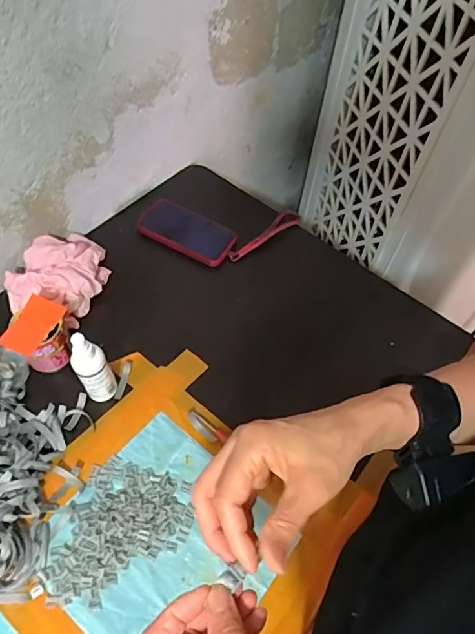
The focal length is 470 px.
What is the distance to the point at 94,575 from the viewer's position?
504 millimetres

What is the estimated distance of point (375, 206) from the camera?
0.900m

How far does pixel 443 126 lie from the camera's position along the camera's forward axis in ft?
2.300

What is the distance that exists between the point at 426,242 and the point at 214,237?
0.374 meters

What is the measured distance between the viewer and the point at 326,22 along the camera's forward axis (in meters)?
1.008

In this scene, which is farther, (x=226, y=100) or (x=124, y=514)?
(x=226, y=100)

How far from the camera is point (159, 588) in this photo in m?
0.509

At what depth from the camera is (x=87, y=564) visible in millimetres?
508

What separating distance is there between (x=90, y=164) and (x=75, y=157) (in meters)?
0.031

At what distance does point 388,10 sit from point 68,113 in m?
0.511

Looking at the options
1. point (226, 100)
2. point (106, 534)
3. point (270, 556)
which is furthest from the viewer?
point (226, 100)

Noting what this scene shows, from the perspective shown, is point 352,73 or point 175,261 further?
point 352,73

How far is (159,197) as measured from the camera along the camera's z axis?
0.821 meters

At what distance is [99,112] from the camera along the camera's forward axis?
66.0 cm

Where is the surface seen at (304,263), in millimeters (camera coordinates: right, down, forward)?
(110, -88, 766)

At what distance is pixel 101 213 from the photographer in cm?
77.9

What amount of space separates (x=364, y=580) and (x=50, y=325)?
17.77 inches

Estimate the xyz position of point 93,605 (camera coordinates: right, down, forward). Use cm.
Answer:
(-15.1, 30.2, 49.4)

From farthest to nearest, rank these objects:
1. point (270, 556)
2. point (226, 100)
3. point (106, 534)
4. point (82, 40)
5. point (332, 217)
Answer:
1. point (332, 217)
2. point (226, 100)
3. point (82, 40)
4. point (106, 534)
5. point (270, 556)

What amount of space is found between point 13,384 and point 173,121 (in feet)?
1.612

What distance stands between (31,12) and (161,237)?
34.4 centimetres

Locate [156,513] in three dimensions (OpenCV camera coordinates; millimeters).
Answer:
(-93, 225, 539)

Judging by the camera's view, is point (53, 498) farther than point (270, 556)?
Yes
